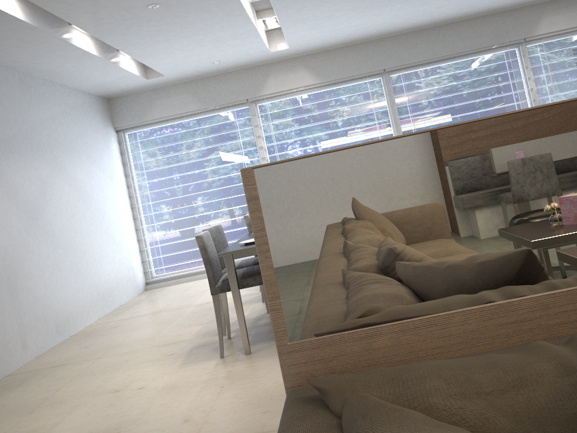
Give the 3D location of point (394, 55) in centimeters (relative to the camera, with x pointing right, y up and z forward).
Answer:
(133, 201, 732)

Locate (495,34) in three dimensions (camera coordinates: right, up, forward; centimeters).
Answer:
(257, 224, 720)

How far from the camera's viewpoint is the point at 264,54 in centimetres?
692

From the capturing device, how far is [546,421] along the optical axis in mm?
763

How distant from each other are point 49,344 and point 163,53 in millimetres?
2895

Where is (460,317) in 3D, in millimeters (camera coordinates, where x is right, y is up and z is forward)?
(301, -175, 1069)

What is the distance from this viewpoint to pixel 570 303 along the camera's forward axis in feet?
3.45

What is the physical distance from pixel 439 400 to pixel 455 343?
28 centimetres

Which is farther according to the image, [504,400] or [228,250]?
[228,250]

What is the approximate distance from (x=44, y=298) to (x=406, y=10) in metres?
4.51

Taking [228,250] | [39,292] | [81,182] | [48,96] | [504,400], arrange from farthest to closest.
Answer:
[81,182]
[48,96]
[39,292]
[228,250]
[504,400]

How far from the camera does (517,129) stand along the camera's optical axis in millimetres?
1038

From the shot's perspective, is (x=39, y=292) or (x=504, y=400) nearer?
(x=504, y=400)

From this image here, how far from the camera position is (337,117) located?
761cm

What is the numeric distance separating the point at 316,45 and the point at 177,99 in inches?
76.3

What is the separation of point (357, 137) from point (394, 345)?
6.68m

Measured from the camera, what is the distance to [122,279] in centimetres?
712

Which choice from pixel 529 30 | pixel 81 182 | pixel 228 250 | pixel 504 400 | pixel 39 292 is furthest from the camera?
pixel 529 30

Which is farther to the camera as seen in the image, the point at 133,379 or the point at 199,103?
the point at 199,103

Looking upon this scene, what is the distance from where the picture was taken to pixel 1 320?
467 centimetres

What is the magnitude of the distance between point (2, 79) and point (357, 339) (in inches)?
201

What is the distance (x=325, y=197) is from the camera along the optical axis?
1075 mm

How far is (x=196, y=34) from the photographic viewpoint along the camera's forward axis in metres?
5.51
